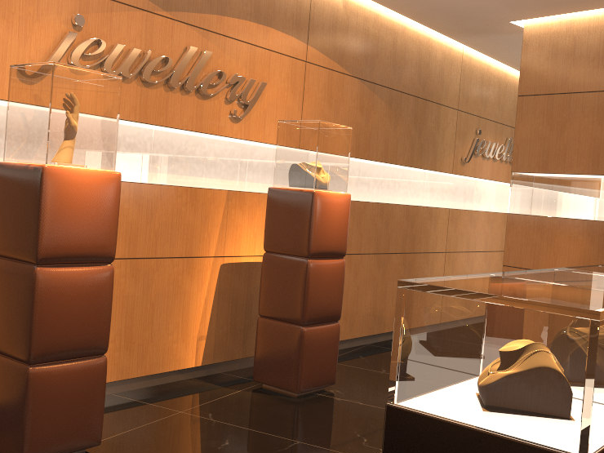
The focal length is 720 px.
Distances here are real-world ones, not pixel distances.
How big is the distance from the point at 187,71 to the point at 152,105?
0.40 metres

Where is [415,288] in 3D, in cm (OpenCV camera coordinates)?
(33, 18, 212)

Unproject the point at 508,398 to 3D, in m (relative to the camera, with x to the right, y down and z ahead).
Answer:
(0.56, 0.46, 1.93)

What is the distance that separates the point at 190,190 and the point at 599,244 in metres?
3.58

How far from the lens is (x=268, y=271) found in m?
5.39

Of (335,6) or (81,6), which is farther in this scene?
(335,6)

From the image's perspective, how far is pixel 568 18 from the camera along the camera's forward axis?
21.5ft

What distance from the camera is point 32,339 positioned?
3.58m

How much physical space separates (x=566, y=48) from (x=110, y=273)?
477cm

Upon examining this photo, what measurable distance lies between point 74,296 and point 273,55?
2906 millimetres

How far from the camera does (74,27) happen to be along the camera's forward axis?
4.49 metres

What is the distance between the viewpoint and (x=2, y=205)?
3.75 metres

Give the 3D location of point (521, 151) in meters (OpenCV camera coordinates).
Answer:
(2.13, -0.73, 6.90)

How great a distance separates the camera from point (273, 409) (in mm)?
4922

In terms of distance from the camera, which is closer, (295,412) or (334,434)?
(334,434)

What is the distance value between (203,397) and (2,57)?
2.54 m

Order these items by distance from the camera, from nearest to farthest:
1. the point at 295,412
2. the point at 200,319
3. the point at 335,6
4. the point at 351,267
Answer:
the point at 295,412 → the point at 200,319 → the point at 335,6 → the point at 351,267

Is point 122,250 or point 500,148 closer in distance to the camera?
point 122,250

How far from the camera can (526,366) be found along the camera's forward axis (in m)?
1.90

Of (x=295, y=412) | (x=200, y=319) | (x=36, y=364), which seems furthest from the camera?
(x=200, y=319)

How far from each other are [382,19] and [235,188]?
2525mm

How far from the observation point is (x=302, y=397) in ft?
17.2

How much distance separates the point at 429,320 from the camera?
209 cm
